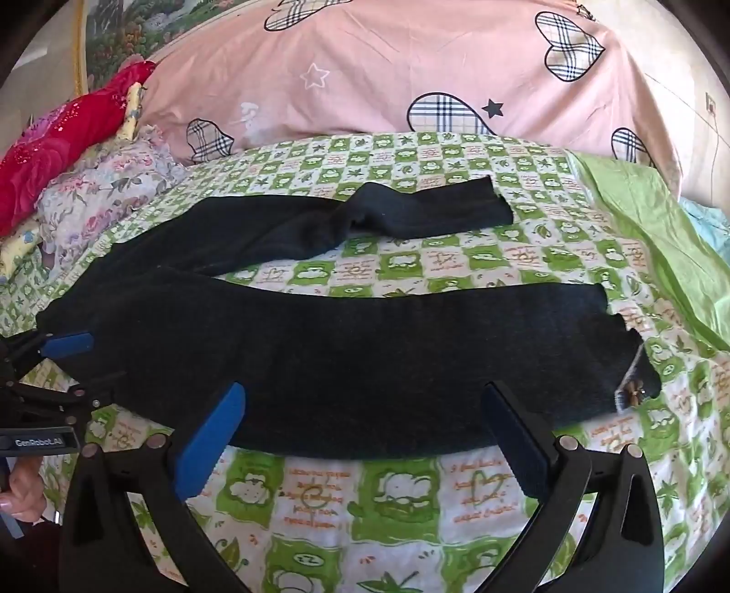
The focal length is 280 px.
**Question:** Say whether the surface at column 283, row 227 sits closer to the lens than the surface at column 467, row 104 does.
1: No
2: Yes
**Answer:** 2

**Question:** What's the distance from my viewpoint to the surface at column 514, row 481?
1: 9.7 cm
2: 20.4 cm
**Answer:** 1

**Question:** How much farther away does the surface at column 375, row 120 sit than the surface at column 171, row 360?
1: 29.2 cm
2: 59.7 cm
3: 14.3 cm
4: 7.0 cm
**Answer:** 1

**Question:** Now determine: the surface at column 223, row 491 or the surface at column 358, row 191, which is farther from the camera?
1: the surface at column 358, row 191
2: the surface at column 223, row 491
**Answer:** 1

**Question:** Q: distance between the surface at column 375, row 120 and the surface at column 514, row 481?
1: 36.0 cm
2: 58.7 cm
**Answer:** 2

